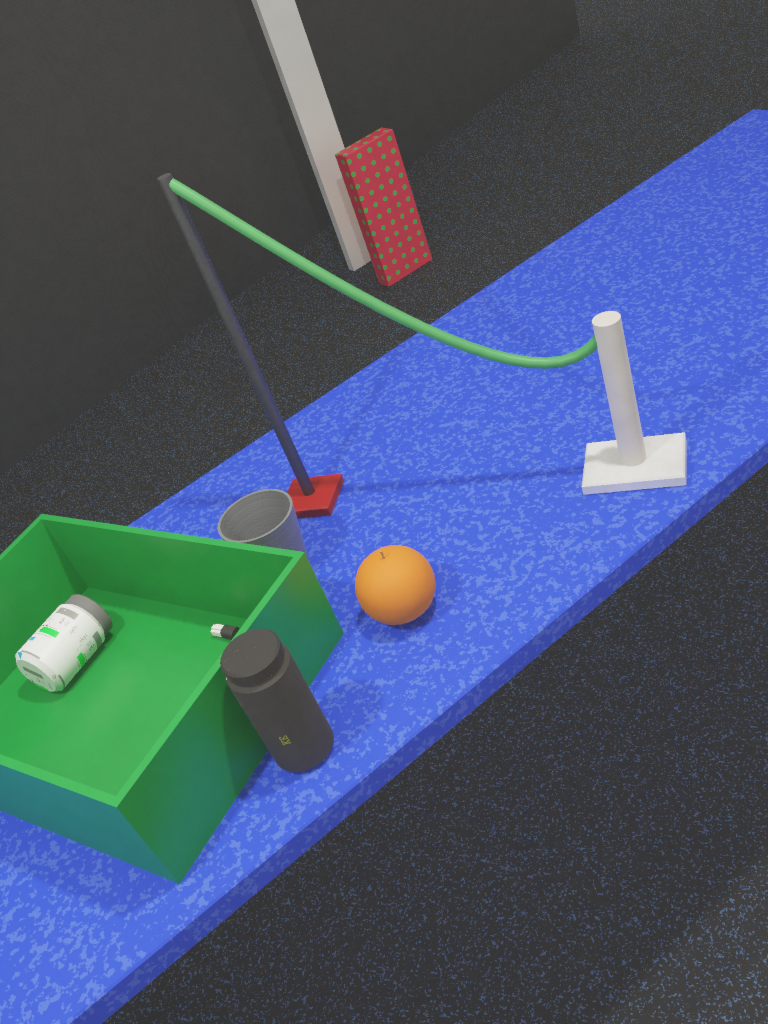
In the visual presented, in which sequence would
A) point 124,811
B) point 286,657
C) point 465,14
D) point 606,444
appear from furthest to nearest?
point 465,14 > point 606,444 > point 286,657 > point 124,811

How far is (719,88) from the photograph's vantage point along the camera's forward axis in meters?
4.140

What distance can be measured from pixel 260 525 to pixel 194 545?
0.111 metres

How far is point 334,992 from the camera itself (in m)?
1.670

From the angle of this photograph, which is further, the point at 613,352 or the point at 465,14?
the point at 465,14

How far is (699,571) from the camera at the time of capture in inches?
84.04

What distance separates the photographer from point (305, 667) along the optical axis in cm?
99.4

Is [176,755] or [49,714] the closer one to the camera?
[176,755]

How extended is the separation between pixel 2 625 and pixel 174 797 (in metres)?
0.413

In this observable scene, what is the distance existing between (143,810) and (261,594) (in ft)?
0.954

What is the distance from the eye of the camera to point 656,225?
59.95 inches

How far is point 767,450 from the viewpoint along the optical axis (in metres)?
1.077

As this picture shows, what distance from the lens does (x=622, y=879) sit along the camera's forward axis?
1665 mm

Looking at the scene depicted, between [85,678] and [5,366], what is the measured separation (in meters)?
2.578

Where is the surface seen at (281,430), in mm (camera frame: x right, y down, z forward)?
(-122, -97, 1172)

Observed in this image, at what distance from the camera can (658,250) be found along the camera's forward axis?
1462 millimetres

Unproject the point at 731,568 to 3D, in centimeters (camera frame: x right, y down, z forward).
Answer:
(74.4, 12.1, 211.3)
